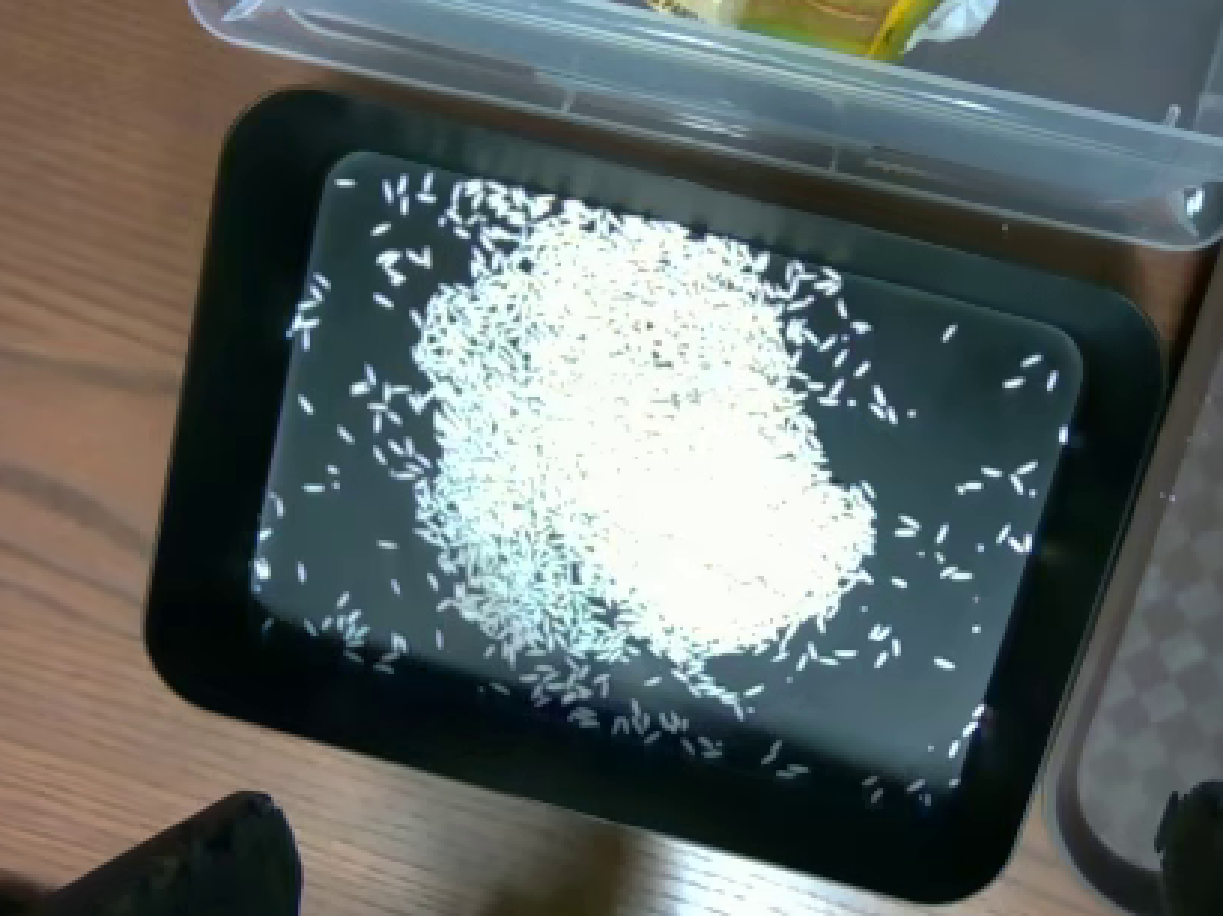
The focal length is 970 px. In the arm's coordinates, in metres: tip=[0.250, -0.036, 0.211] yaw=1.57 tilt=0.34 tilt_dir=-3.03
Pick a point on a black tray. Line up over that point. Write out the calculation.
Black tray: at (914, 848)
Going straight down, the gripper lands at: (744, 518)
Offset right in the picture ≈ 0.056 m
Offset up in the picture ≈ -0.105 m
Picture right, in the arm's axes = (cos(yaw), sin(yaw)) = (cos(1.57), sin(1.57)) = (0.001, 1.000)
Picture up, in the arm's axes = (-sin(yaw), cos(yaw)) = (-1.000, 0.001)
Move = offset right × picture right + offset up × picture up = 0.056 × (0.001, 1.000) + (-0.105) × (-1.000, 0.001) = (0.105, 0.056) m
Target = tip + move = (0.250, -0.036) + (0.105, 0.056) = (0.355, 0.020) m
Length of the move = √(0.105² + 0.056²) = 0.119 m
Lined up already (within 0.02 m)? 0.119 ≥ 0.02, so no
